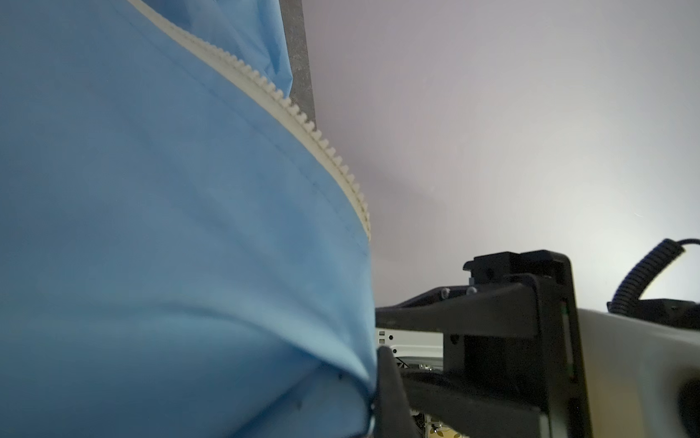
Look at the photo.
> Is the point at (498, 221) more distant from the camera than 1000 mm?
no
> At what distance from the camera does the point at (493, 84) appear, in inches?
23.7 in
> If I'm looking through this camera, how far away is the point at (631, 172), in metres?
0.575 m
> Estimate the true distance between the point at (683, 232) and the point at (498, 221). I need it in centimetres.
36.8 cm
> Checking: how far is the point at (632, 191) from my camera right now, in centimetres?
58.3 cm
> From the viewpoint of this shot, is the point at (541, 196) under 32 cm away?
no
